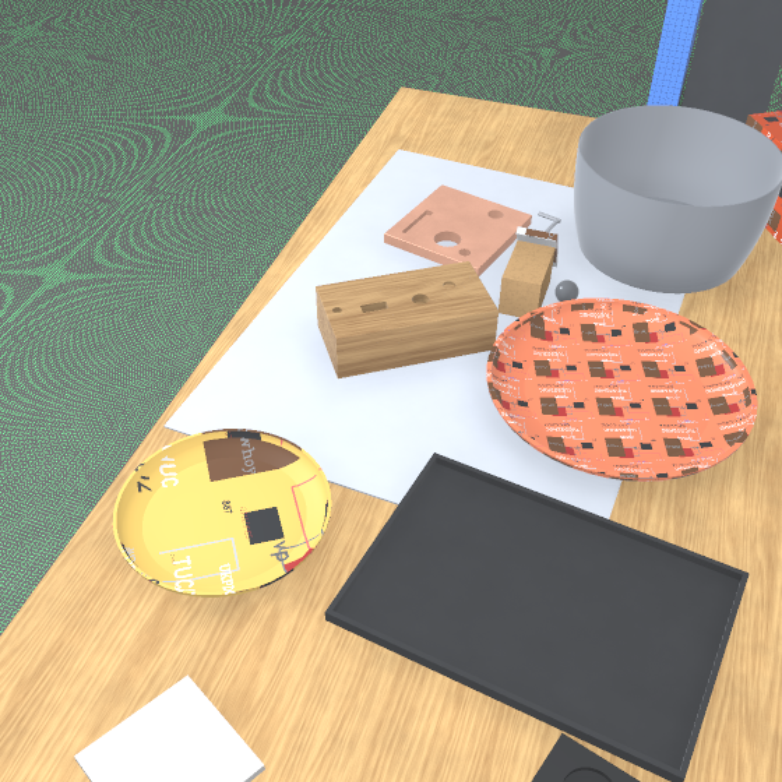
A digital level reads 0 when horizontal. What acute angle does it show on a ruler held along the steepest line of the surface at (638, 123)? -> 88°
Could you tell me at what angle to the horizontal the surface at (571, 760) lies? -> 1°
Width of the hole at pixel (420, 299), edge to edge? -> 1.8 centimetres
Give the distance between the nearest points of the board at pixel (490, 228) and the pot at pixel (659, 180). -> 5.4 centimetres
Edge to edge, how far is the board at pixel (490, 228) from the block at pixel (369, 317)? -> 4.3 centimetres
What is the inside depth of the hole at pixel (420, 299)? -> 1.1 centimetres
